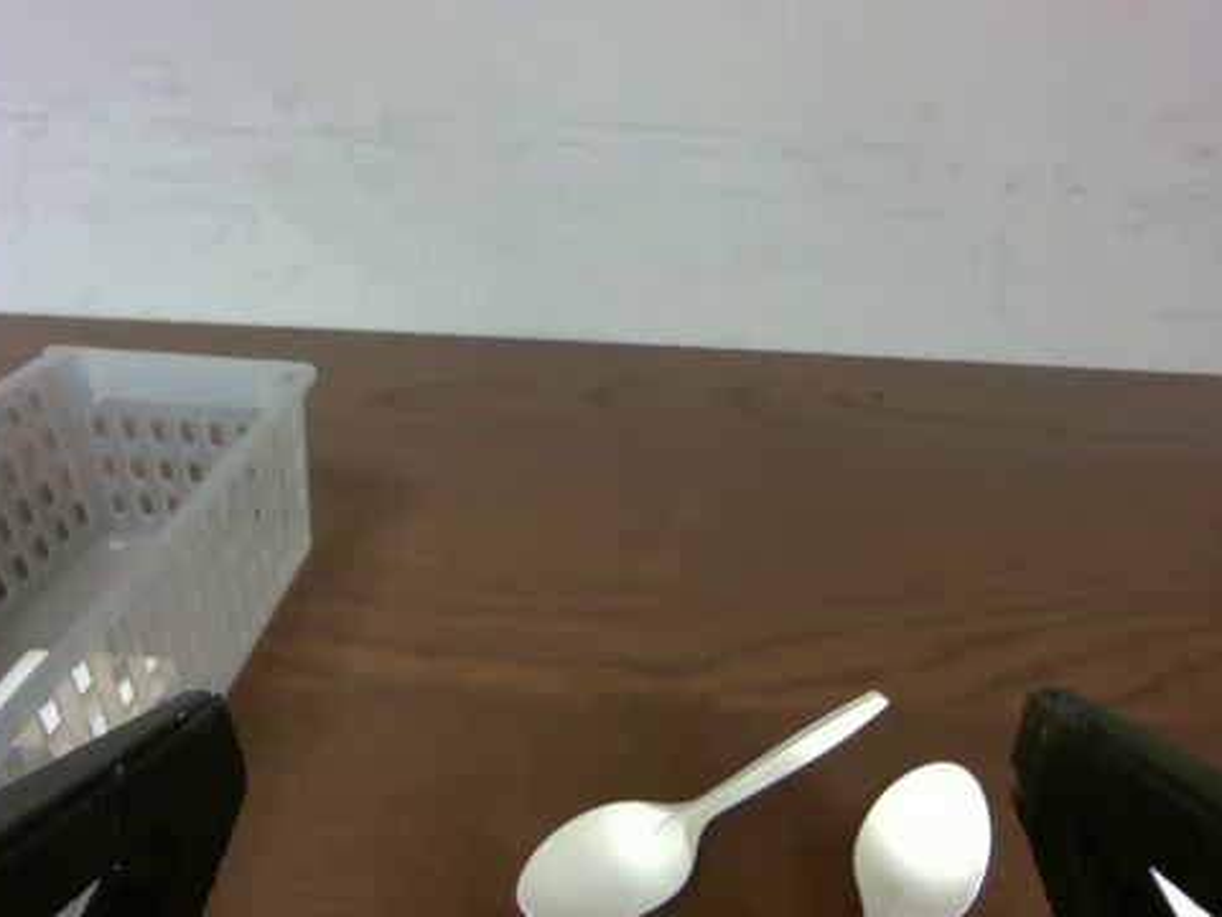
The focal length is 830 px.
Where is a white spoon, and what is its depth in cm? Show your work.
Pixel: (927, 829)
Edges: (859, 839), (989, 839)
Span in the image = 989 - 859 = 130 px
Actual span ~ 4.2 cm
Depth = focal length * actual span / span in the image = 830 * 4.2 / 130 = 26.8 cm
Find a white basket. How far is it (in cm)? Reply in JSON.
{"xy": [54, 556], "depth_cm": 36.3}
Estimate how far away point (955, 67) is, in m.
0.523
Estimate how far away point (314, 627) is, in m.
0.350
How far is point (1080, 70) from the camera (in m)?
0.522
